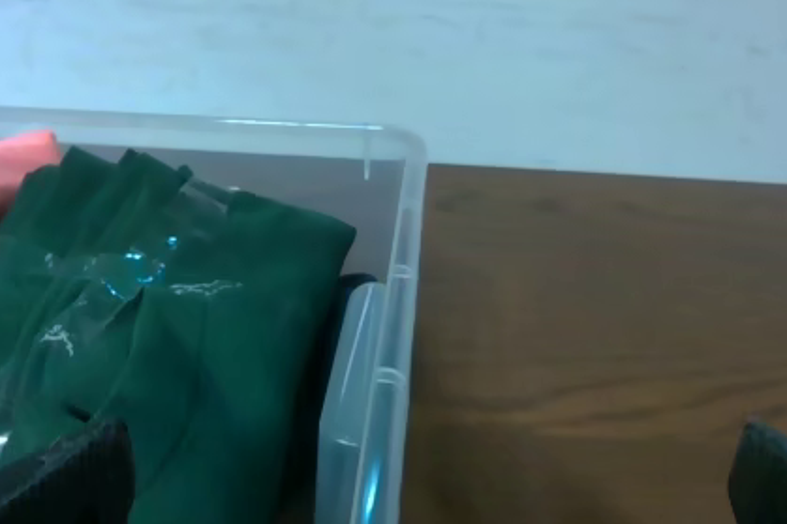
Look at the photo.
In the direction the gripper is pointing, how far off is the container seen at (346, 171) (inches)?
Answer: 9.6 in
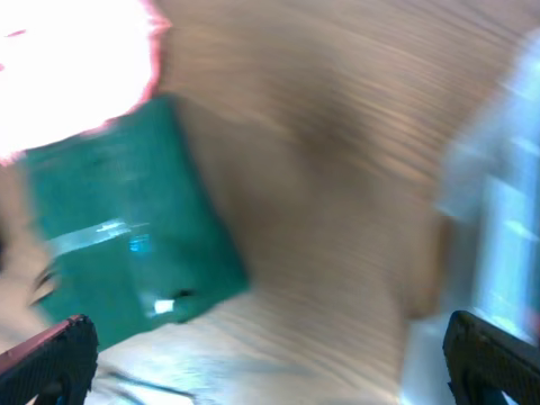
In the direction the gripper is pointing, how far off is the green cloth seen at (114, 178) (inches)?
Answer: 6.8 in
